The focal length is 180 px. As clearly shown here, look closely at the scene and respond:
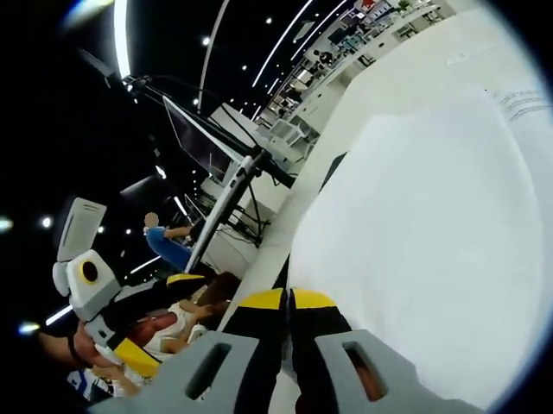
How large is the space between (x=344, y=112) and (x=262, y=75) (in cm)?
531.4

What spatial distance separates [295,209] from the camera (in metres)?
0.36

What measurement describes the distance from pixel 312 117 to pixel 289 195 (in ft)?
7.77

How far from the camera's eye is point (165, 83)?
203.1 centimetres

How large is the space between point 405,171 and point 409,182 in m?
0.02

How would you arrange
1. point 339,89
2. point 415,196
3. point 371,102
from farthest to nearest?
point 339,89 > point 371,102 > point 415,196

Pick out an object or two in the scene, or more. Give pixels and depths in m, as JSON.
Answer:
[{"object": "page", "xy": [432, 216], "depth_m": 0.104}]

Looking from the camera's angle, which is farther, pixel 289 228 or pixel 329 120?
pixel 329 120

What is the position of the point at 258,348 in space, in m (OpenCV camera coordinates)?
(-0.010, 0.054, 0.056)

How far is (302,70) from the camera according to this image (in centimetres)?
406.1

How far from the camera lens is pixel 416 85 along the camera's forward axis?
20.2 centimetres

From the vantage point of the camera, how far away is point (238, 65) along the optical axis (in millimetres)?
3284

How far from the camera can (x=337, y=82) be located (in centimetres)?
203.9

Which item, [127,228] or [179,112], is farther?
[127,228]

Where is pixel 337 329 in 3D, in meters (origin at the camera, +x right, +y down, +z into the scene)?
(0.024, 0.054, 0.068)

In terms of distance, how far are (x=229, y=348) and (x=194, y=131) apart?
15.85 inches

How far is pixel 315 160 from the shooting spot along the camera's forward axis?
17.08 inches

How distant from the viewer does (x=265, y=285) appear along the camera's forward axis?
273mm
